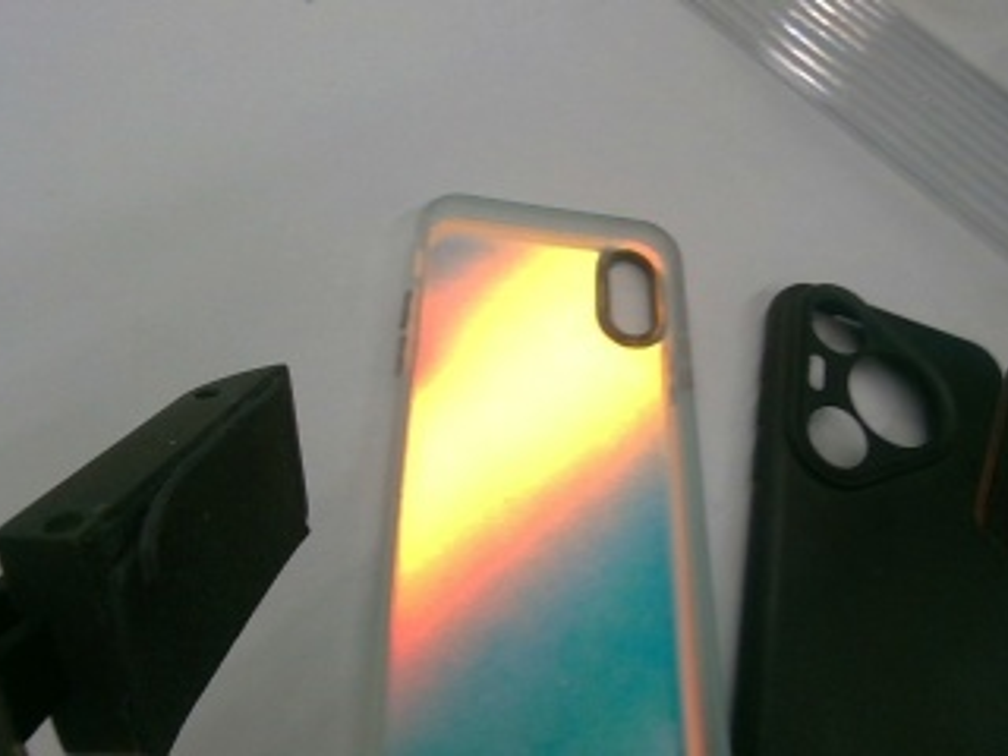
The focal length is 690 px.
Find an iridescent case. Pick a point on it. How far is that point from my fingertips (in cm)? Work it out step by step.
Where the fingertips would meet: pixel (628, 390), depth ≈ 11.2 cm
Iridescent case: pixel (549, 659), depth ≈ 14.9 cm
Forward = object depth − fingertip depth = 14.9 − 11.2 = 3.7 cm
Right of the fingertips ≈ -1.4 cm
Down from the fingertips ≈ 5.9 cm
Distance = √(forward² + right² + down²) = √(3.7² + (-1.4)² + 5.9²) = 7.1 cm
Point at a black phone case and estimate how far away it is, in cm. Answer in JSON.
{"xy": [889, 656], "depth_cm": 15.7}
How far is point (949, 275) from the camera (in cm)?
23.6
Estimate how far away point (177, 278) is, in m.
0.167
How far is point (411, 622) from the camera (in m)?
0.146
